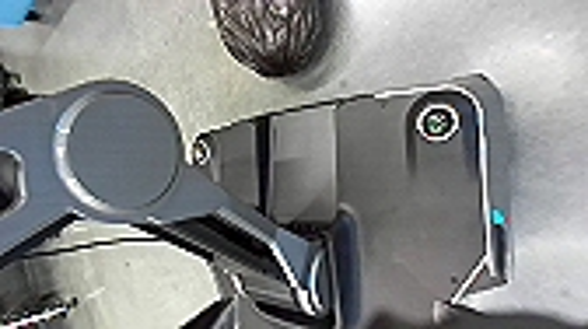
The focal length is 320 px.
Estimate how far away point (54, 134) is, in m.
0.239
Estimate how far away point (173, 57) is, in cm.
123.6
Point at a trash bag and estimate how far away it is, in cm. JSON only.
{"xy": [271, 29], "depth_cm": 74.3}
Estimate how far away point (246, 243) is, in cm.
47.4
